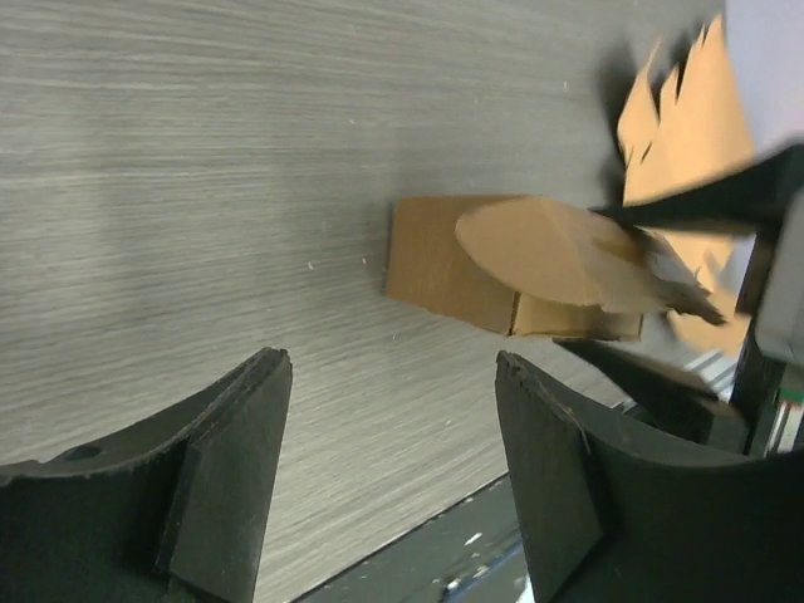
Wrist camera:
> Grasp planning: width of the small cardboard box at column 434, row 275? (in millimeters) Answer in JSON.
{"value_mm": 60}
